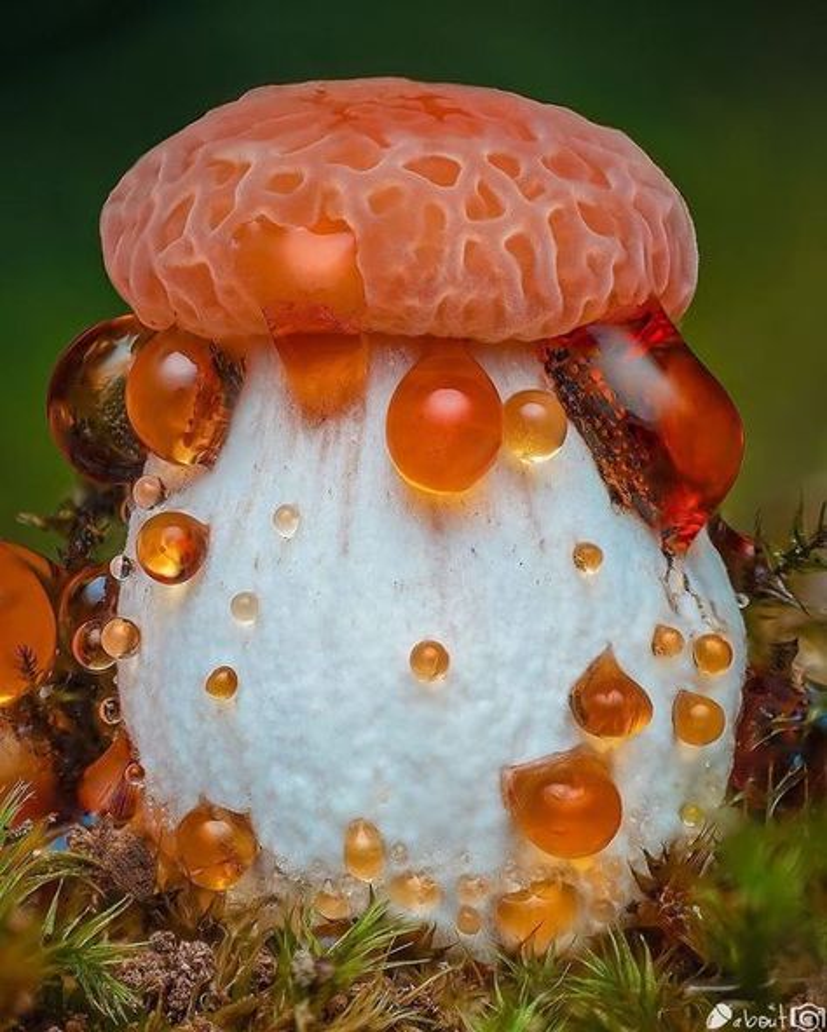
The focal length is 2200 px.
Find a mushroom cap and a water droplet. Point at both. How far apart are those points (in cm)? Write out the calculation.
Mushroom cap: pixel (395, 220), depth ≈ 7.0 cm
Water droplet: pixel (98, 401), depth ≈ 8.1 cm
Offset across the image ≈ 1.2 cm
Depth offset = 8.1 - 7.0 = 1.1 cm
Straight-line distance = sqrt(offset across the image^2 + depth offset^2) = sqrt(1.2^2 + 1.1^2) = 1.6 cm
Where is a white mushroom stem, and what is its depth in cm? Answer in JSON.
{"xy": [365, 633], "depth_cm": 7.2}
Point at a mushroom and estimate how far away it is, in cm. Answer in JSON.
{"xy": [423, 504], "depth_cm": 7.3}
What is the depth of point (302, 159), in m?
0.071
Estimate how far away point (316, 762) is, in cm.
7.2
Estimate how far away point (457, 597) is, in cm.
7.3
